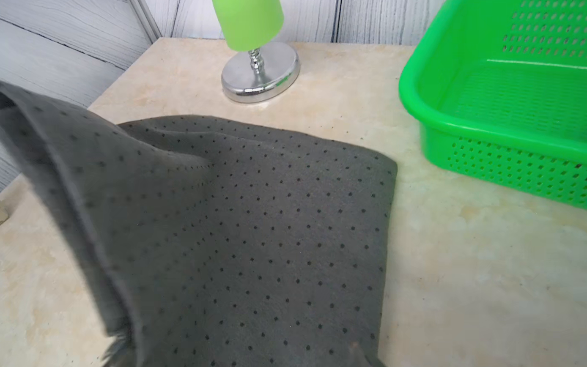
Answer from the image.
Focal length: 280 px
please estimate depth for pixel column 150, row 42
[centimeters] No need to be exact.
about 71 cm

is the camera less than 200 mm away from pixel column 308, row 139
no

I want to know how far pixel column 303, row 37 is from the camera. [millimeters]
about 570 mm

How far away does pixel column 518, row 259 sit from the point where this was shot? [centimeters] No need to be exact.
about 29 cm

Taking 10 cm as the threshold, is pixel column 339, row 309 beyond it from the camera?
yes

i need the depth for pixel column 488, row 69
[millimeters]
about 428 mm

